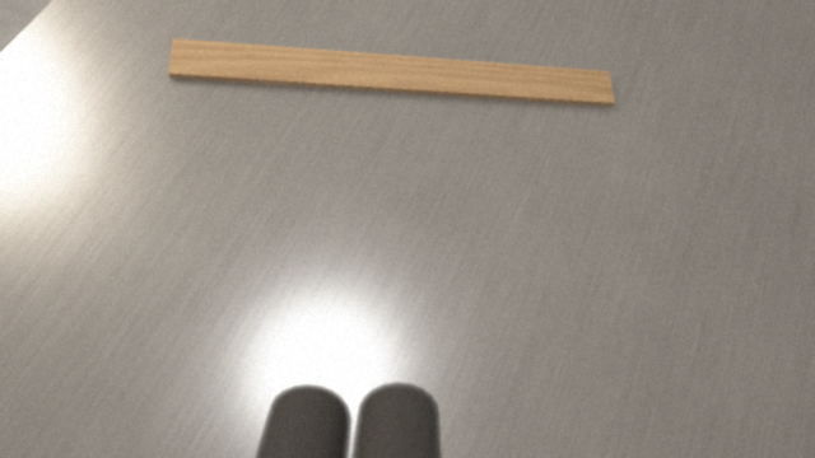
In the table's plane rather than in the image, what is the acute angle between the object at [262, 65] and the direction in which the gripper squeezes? About 2°
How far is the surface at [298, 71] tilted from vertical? About 90°
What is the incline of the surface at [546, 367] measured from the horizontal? About 0°
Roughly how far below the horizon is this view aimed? About 66°
